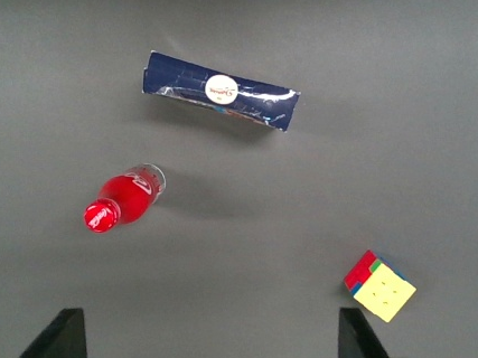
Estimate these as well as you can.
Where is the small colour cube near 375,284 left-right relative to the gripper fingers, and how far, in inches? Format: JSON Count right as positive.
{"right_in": 7.1}
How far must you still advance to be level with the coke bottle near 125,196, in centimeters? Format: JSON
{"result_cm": 27.6}
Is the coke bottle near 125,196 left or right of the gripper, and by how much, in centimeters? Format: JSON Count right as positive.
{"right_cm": -10.0}
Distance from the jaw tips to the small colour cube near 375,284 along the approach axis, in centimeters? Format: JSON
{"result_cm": 36.0}
